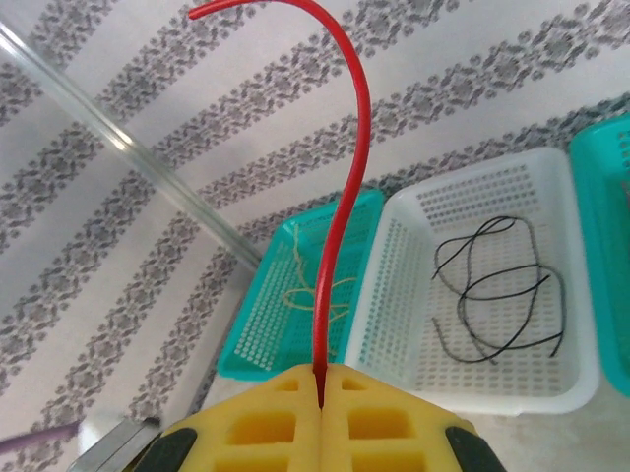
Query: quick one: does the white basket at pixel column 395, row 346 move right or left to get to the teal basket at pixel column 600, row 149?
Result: right
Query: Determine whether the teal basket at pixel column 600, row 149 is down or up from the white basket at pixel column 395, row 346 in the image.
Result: up
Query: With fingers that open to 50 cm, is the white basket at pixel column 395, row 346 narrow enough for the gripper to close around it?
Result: yep
